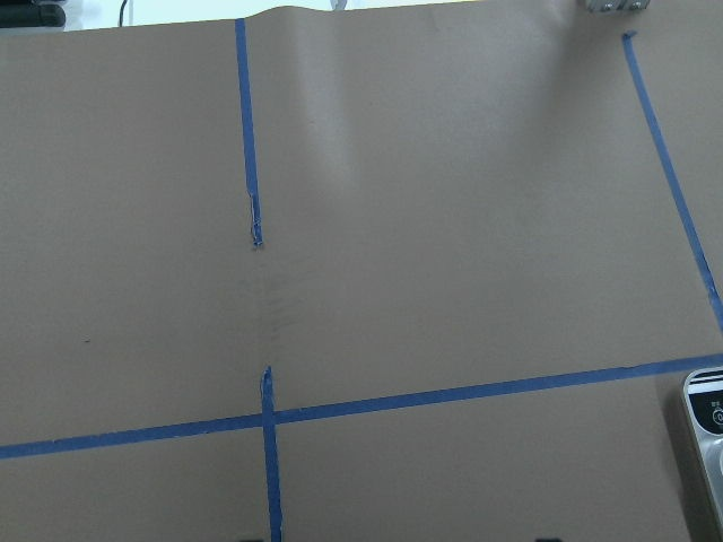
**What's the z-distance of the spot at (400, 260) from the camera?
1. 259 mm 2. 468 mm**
2.

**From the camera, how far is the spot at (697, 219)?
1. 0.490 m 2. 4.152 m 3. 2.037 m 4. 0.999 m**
1.

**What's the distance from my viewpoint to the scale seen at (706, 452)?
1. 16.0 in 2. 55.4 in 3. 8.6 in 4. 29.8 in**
1.

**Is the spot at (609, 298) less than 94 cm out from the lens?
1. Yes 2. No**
1.

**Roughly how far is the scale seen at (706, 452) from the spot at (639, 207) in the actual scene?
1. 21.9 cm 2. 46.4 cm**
1.

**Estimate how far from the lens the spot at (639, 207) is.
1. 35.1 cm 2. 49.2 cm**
2.

